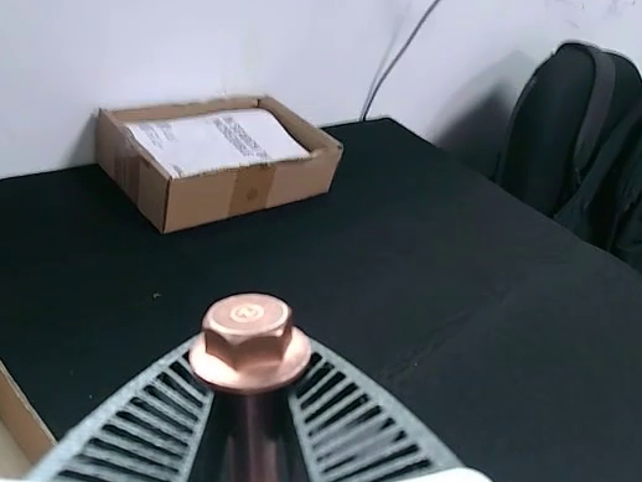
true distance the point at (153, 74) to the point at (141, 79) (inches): 0.5
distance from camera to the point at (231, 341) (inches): 4.1
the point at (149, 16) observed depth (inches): 18.7
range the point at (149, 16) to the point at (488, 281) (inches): 16.3
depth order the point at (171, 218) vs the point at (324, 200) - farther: point at (324, 200)
